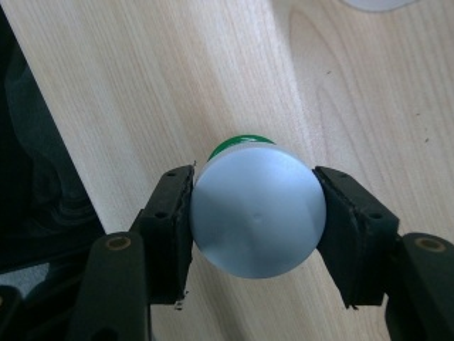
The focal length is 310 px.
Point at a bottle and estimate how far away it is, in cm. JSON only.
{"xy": [256, 213], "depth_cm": 8.4}
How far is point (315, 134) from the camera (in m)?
0.157
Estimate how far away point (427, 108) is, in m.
0.154
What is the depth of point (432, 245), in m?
0.068
